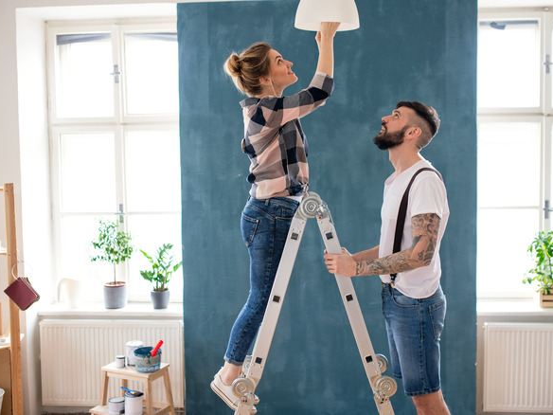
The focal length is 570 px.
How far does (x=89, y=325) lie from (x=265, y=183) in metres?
2.09

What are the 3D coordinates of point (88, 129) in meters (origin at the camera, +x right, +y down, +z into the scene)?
(-1.36, -0.57, 4.17)

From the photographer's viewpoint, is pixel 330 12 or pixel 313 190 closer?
pixel 330 12

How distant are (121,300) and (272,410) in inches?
50.6

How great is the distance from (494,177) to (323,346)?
1733 mm

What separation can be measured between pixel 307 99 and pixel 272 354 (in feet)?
6.20

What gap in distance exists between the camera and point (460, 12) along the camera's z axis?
133 inches

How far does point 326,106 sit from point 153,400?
2.26 meters

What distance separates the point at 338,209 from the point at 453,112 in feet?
3.00

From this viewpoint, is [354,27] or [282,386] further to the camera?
[282,386]

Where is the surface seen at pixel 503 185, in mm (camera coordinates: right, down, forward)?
(1627, -160, 4015)

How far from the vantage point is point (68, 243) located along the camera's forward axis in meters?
4.28

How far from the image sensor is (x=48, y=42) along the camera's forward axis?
415 cm

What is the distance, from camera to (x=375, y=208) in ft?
11.5

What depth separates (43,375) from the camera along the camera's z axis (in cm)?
393

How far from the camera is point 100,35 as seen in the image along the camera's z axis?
13.7ft

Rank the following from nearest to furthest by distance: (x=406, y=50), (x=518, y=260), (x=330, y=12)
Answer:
(x=330, y=12) < (x=406, y=50) < (x=518, y=260)

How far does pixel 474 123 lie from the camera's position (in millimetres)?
3403

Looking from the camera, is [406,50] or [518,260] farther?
[518,260]

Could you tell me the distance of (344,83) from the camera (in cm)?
346

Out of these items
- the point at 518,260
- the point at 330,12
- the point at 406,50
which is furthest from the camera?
the point at 518,260

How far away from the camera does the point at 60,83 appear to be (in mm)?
4239

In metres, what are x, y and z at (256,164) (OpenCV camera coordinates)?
(-0.09, -0.19, 2.51)
